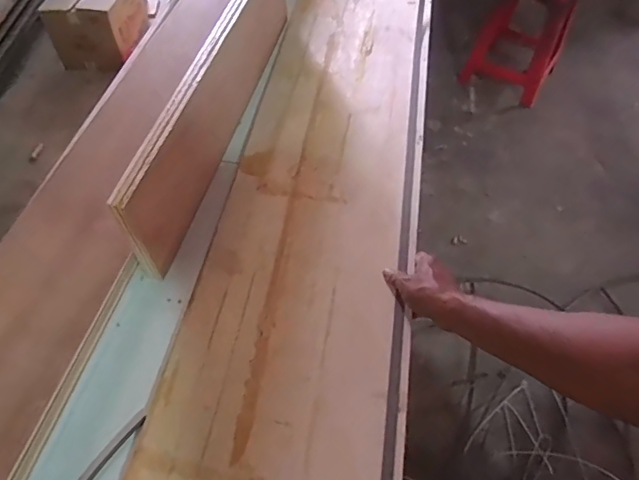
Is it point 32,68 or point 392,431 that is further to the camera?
point 32,68

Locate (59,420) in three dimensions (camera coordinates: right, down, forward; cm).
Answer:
(-31.9, 22.2, 57.6)

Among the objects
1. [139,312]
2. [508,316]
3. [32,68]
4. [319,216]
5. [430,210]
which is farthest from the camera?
[32,68]

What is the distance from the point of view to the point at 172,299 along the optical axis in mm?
714

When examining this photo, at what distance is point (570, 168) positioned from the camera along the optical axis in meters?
1.992

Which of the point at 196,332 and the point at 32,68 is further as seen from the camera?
the point at 32,68

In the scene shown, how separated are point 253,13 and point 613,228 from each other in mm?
1569

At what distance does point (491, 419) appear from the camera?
1428mm

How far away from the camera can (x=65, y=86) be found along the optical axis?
2.262 metres

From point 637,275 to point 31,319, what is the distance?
1879 mm

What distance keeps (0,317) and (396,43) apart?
36.16 inches

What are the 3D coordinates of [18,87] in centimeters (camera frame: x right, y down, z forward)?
(-151.3, -76.7, 230.5)

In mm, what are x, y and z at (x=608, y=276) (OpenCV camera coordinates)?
(985, 123, 1758)

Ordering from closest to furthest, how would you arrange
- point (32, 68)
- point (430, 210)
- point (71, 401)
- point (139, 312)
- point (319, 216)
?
1. point (71, 401)
2. point (139, 312)
3. point (319, 216)
4. point (430, 210)
5. point (32, 68)

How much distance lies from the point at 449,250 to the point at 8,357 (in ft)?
4.733

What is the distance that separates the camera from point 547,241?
1805 mm

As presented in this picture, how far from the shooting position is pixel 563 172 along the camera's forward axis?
6.467ft

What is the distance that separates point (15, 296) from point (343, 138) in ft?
1.945

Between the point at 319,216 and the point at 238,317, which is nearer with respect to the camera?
the point at 238,317

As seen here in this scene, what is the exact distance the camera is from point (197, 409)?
0.597m

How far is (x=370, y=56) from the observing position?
104.3cm

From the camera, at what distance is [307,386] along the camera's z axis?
625 millimetres

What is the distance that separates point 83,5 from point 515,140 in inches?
82.71
